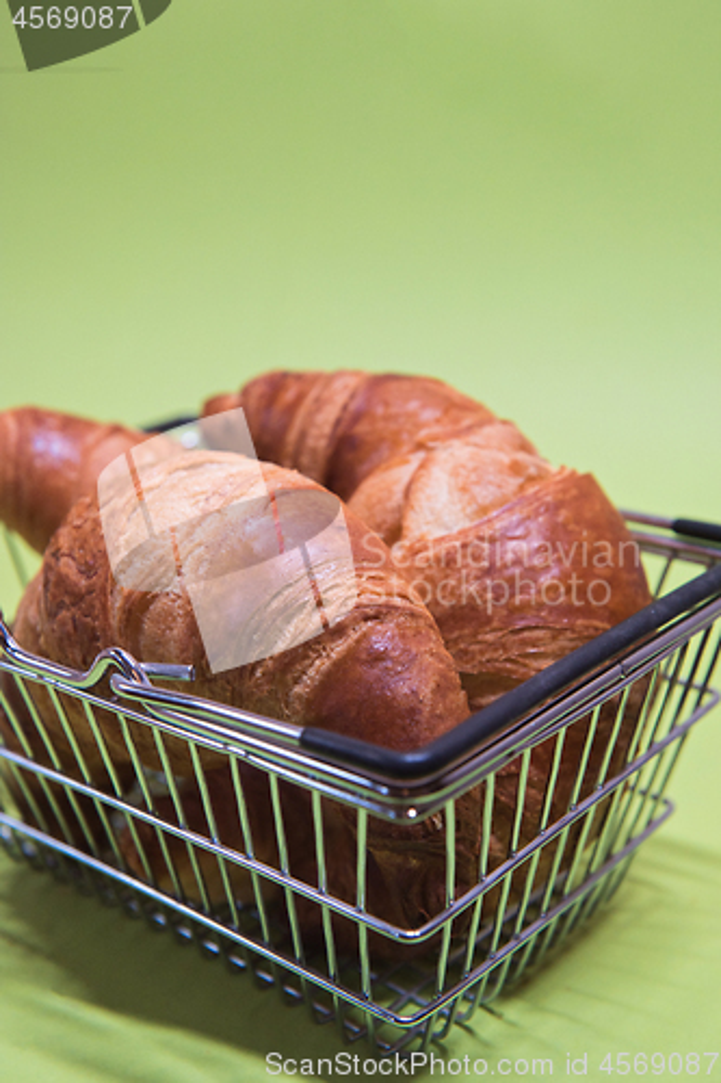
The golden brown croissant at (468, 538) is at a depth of 39.9 cm.
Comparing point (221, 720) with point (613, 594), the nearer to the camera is point (221, 720).
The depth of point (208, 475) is 38.5 cm.
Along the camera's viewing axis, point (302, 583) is 36.0 cm out.
